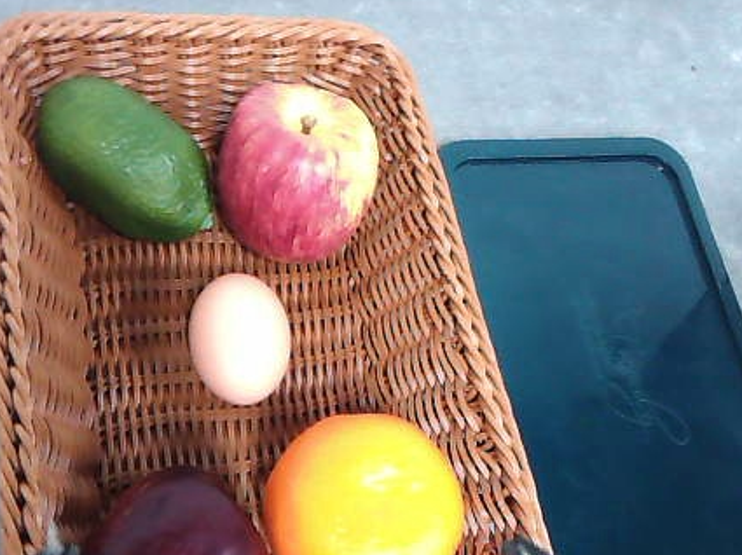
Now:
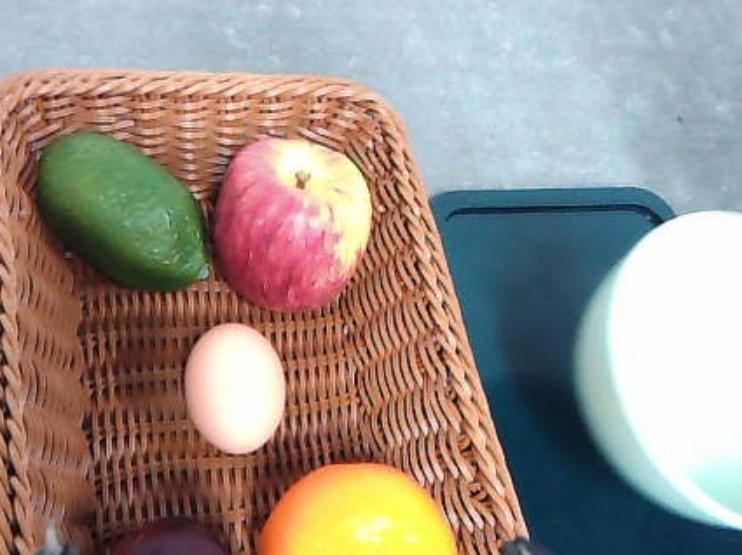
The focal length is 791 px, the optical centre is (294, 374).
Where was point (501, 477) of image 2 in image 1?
[508, 427]
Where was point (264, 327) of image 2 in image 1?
[269, 278]
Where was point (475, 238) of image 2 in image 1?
[484, 188]
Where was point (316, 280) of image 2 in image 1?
[322, 229]
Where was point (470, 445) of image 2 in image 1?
[477, 396]
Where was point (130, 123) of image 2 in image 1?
[131, 68]
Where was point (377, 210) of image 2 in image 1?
[385, 158]
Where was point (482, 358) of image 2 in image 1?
[489, 307]
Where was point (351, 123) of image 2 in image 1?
[358, 68]
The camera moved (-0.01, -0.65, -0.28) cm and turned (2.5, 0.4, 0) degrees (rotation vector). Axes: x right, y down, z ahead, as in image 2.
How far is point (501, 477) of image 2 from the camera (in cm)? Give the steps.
In image 1: (508, 427)
Lens distortion: small
Corrected for the turn = (508, 427) rotated by (-2.5, -0.4, 0) degrees = (503, 462)
Shift in y = 462 - 477 = -15 px
Pixels from centre = 462 - 374 = 88 px
Depth = (focal length * move down - pixels from centre * move ahead) / shift = (791 * (-0.65) - 88 * (-0.28)) / (-15) = (-514.15 - (-24.64)) / (-15) = -489.51 / (-15) = 32.6 cm
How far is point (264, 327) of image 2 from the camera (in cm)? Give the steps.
In image 1: (269, 278)
Lens distortion: small
Corrected for the turn = (269, 278) rotated by (-2.5, -0.4, 0) degrees = (264, 313)
Shift in y = 313 - 327 = -14 px
Pixels from centre = 313 - 374 = -61 px
Depth = (focal length * move down - pixels from centre * move ahead) / shift = (791 * (-0.65) - (-61) * (-0.28)) / (-14) = (-514.15 - 17.08) / (-14) = -531.23 / (-14) = 37.9 cm
